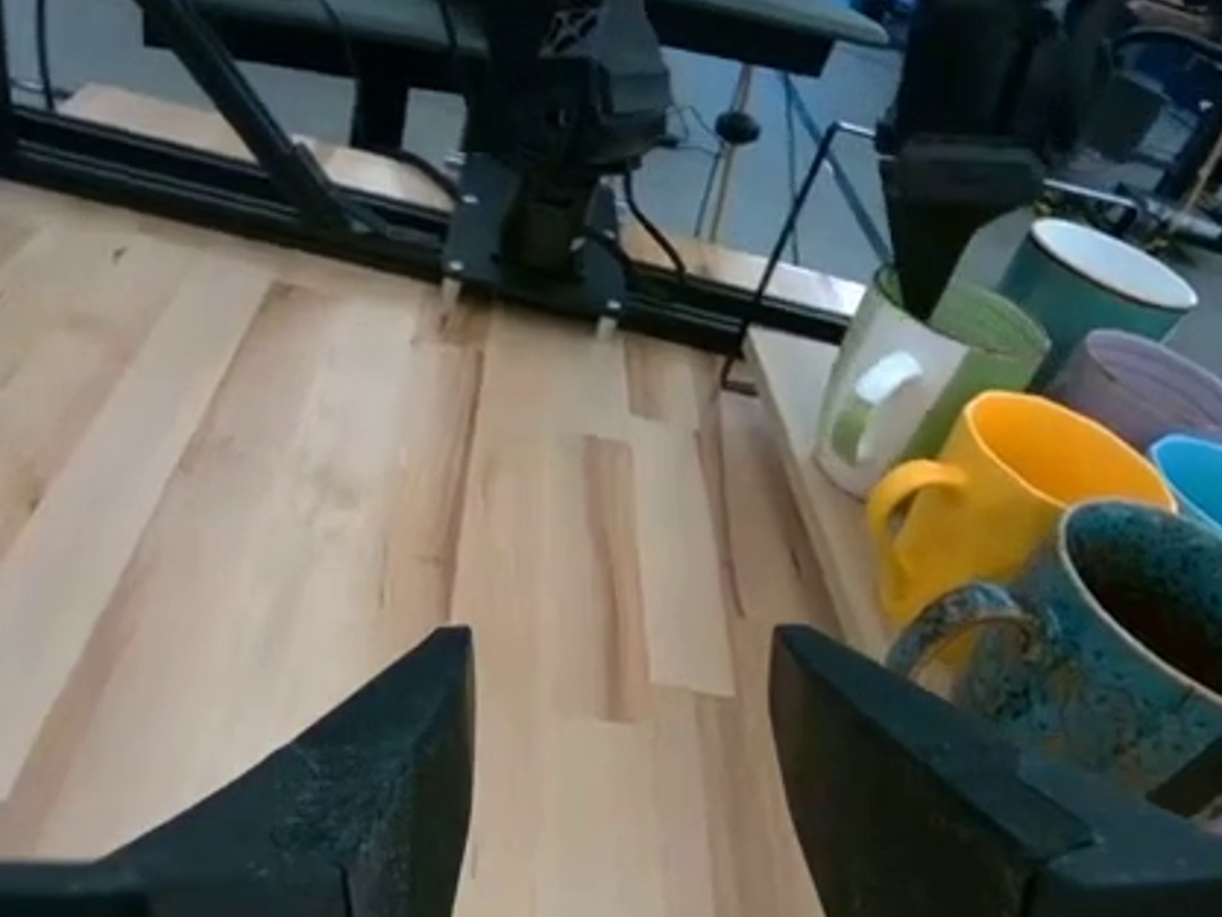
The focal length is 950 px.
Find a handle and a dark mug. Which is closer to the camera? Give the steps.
Handle: pixel (977, 604), depth ≈ 29.6 cm
Dark mug: pixel (1132, 575), depth ≈ 34.8 cm
Compare the depths: 29.6 < 34.8
Closer: handle
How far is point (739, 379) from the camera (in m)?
0.649
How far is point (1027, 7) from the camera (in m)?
0.400
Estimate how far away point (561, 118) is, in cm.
56.5
